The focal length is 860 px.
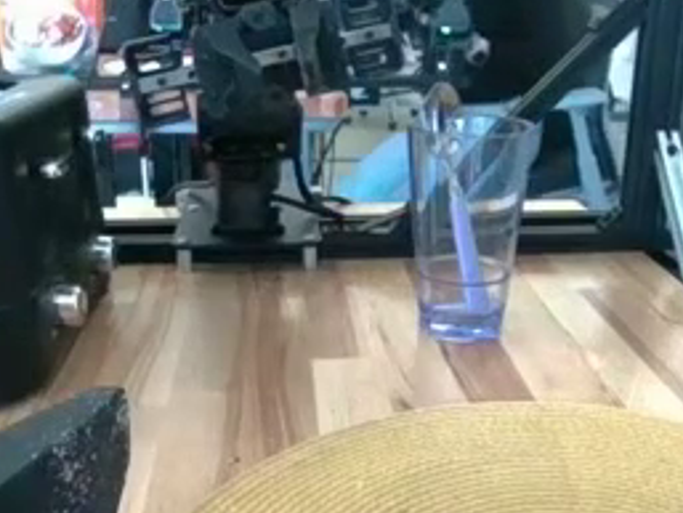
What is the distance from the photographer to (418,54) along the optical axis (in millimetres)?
604

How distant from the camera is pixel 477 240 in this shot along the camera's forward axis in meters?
0.587

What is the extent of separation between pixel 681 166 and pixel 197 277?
0.432 metres

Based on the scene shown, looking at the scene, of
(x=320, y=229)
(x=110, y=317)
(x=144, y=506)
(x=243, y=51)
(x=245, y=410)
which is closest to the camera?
(x=144, y=506)

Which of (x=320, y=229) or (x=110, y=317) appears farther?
(x=320, y=229)

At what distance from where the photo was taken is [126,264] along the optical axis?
0.761 metres

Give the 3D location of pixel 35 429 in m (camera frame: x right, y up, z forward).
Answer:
(-0.032, -0.018, 0.091)

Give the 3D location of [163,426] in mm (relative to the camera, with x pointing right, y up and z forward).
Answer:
(-101, -97, 494)

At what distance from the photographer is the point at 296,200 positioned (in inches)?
30.81

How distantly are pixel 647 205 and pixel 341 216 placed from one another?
28.3 cm

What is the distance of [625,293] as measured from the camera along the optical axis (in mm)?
689

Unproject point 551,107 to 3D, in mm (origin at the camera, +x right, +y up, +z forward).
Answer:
(179, 127, 730)

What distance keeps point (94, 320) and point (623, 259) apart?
1.517 ft

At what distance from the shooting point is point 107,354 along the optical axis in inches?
23.15

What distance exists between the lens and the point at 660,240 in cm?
79.3

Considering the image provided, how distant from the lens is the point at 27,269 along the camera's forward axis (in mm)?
514

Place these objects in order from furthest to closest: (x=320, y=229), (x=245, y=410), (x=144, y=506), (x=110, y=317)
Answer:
(x=320, y=229), (x=110, y=317), (x=245, y=410), (x=144, y=506)

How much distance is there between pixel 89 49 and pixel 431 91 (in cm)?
157.2

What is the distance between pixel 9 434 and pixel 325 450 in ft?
1.260

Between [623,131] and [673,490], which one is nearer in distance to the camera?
[673,490]

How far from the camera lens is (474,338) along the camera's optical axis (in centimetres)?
60.6

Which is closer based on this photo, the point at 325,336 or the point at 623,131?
the point at 325,336

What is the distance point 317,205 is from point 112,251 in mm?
188
